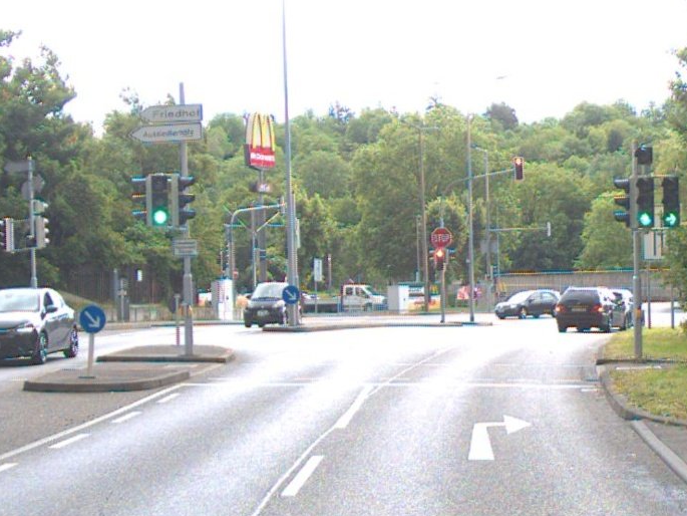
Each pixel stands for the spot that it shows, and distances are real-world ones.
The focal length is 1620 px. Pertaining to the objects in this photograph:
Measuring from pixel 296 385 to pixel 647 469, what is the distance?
11600 mm

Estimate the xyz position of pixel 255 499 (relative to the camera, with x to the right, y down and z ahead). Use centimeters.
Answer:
(-67, 177, 1251)

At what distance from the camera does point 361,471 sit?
47.2ft

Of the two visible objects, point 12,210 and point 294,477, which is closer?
point 294,477

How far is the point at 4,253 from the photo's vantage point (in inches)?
2498

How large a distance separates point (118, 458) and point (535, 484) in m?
4.41

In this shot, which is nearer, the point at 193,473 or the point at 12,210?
the point at 193,473

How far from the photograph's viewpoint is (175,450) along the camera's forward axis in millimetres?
16376

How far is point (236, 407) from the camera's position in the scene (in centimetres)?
2163

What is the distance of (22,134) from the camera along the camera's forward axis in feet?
218

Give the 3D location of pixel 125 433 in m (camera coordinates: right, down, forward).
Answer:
(-2.44, 1.89, 18.51)

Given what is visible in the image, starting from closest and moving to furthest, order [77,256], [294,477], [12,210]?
[294,477]
[12,210]
[77,256]

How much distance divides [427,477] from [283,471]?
132 centimetres

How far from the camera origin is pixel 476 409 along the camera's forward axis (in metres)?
21.0

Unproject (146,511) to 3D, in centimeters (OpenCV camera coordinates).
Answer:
(-143, 176, 1195)

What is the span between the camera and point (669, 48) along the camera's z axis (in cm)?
3870

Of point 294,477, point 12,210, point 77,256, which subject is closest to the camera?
point 294,477

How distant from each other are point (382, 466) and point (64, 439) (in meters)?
4.55

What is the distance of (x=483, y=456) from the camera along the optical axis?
15539 mm

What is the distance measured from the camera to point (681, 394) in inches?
776

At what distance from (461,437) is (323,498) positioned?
4.97 m

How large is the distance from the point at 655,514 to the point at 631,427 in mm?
6729
